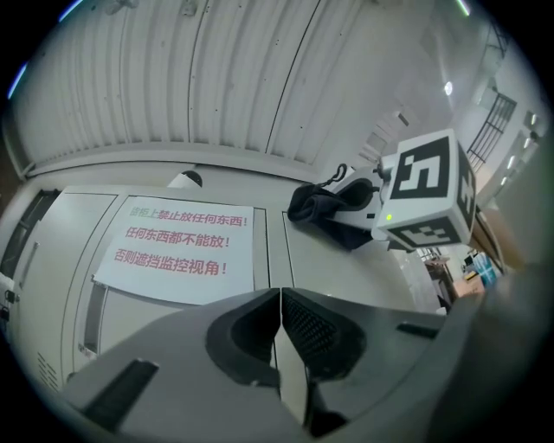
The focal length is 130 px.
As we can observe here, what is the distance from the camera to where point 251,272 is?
5.91 inches

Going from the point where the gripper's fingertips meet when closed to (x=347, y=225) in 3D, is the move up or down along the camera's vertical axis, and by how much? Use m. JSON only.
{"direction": "up", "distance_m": 0.048}

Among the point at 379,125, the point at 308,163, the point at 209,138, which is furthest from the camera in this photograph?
the point at 379,125

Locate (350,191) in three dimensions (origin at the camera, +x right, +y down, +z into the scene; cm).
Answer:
(11.1, -4.6, 18.4)

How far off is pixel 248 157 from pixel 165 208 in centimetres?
98.8

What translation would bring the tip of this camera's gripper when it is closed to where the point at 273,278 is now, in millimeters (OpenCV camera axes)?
(-13, 17, 45)

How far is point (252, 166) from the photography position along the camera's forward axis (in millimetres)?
1044

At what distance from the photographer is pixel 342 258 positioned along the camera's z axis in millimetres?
205

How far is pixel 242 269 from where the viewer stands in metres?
0.149

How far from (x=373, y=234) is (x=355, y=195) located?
84mm

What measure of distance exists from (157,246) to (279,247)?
0.541 ft

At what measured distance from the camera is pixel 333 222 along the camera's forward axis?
0.661 ft

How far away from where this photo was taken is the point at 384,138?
2734 millimetres

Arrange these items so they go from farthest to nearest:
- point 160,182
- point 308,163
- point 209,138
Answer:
point 308,163, point 209,138, point 160,182

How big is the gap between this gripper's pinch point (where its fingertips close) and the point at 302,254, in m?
0.084

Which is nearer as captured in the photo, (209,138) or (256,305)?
(256,305)

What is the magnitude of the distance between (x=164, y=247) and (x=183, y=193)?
0.105 metres

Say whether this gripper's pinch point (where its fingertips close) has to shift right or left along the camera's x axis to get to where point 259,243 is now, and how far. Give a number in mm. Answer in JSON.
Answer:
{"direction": "left", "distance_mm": 34}

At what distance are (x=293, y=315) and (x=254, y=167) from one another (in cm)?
112.1

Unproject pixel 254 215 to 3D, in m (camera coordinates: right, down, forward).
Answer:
(-0.037, -0.009, 0.210)

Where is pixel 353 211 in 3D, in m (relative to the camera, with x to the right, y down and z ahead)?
(0.102, -0.014, 0.162)

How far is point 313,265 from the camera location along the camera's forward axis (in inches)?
7.18

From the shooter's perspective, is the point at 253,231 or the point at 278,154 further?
the point at 278,154

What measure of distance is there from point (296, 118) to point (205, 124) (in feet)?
2.520

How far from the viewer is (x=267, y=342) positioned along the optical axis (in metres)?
0.078

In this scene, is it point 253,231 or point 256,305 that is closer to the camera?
point 256,305

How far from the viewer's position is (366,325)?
0.041 meters
